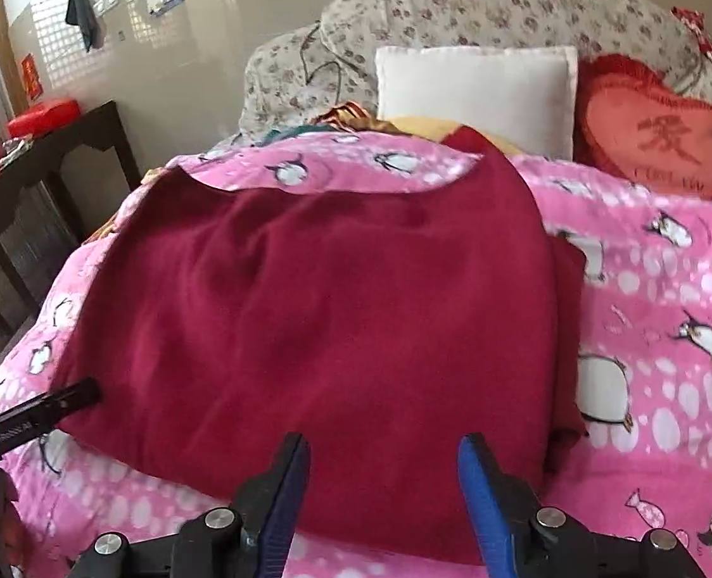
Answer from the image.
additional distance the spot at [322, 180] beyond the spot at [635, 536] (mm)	267
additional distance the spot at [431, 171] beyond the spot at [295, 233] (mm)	134
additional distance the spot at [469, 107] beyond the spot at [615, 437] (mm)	477
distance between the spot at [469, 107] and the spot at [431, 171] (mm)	316
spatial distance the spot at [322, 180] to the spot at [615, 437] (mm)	335
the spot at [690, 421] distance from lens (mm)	137
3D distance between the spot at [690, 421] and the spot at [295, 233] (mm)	273
